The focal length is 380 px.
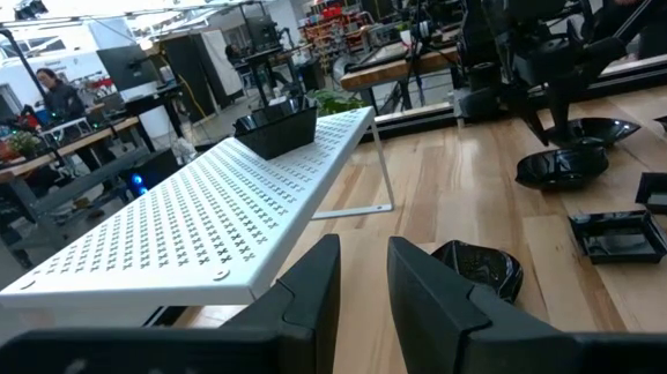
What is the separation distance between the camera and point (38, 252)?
10.428 ft

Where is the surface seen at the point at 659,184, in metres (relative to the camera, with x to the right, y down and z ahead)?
(0.310, -0.003, 0.351)

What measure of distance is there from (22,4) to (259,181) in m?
4.75

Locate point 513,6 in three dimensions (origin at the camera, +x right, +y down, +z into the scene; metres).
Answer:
(0.187, -0.187, 0.385)

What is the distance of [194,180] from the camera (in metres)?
0.40

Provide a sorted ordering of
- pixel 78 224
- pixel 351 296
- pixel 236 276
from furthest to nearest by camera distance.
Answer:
1. pixel 78 224
2. pixel 351 296
3. pixel 236 276

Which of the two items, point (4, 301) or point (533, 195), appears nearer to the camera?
point (4, 301)

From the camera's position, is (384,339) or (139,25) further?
(139,25)

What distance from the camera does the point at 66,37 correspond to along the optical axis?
3763mm

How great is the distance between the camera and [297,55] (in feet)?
12.67

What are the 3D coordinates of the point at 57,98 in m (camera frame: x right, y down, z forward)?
(-2.226, -0.712, 3.000)

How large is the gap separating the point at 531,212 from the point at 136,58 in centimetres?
372.7

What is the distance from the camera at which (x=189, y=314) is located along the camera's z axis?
0.41 m

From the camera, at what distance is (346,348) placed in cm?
30.3

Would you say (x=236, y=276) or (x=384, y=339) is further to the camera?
(x=384, y=339)

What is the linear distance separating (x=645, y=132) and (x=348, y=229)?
1.282ft

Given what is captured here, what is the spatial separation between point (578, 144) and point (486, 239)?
0.18 m

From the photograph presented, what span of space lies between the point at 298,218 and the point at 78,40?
4.67m

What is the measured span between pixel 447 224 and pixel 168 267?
0.949ft

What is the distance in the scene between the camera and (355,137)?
1.255ft

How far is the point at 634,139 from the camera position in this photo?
1.495 ft

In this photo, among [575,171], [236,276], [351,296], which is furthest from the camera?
[575,171]

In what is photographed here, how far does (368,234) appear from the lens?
44.2cm
